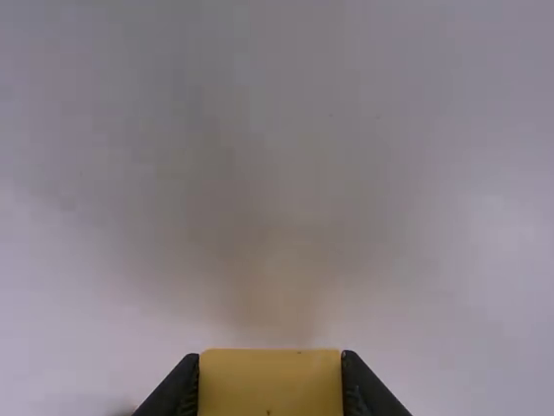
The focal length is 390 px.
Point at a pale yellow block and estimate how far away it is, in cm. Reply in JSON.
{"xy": [271, 402], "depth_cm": 8.2}
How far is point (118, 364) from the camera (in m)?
0.147
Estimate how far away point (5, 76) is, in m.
0.082
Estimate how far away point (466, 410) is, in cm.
16.0
